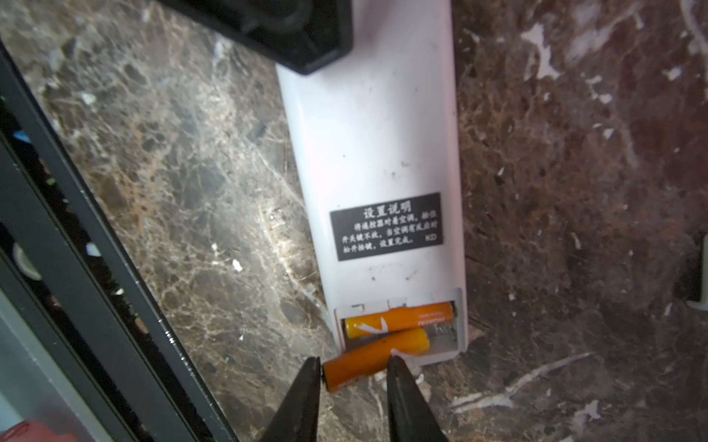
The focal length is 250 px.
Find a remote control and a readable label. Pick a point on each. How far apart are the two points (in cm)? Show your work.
Remote control: at (375, 153), depth ~ 7.9 cm
Readable label: at (386, 225), depth ~ 8.5 cm
Offset in the image plane ~ 2.2 cm
Depth offset = 8.5 - 7.9 = 0.6 cm
Straight-line distance = sqrt(offset in the image plane**2 + depth offset**2) = sqrt(2.2**2 + 0.6**2) = 2.3 cm
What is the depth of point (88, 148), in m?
0.096
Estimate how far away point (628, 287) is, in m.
0.111
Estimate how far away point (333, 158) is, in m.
0.080
